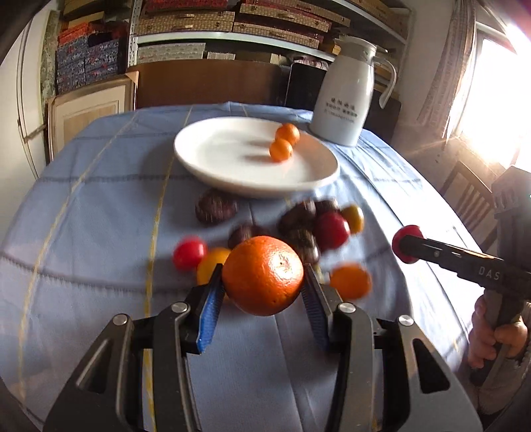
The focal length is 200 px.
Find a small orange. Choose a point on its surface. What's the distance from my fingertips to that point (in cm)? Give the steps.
Where the fingertips would meet: pixel (262, 272), depth ≈ 13.1 cm
Small orange: pixel (262, 273), depth ≈ 9.2 cm
Forward = object depth − fingertip depth = 9.2 − 13.1 = -3.9 cm
Right of the fingertips ≈ 0.0 cm
Down from the fingertips ≈ -0.9 cm
Total distance = √(forward² + right² + down²) = √((-3.9)² + 0.0² + (-0.9)²) = 4.0 cm
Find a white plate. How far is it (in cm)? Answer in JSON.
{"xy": [225, 152], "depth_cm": 32.2}
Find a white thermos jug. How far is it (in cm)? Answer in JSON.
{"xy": [345, 93], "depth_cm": 39.1}
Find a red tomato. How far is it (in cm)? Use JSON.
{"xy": [190, 251], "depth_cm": 15.6}
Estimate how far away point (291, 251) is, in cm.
11.0
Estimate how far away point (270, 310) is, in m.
0.09
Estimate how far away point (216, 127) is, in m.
0.35
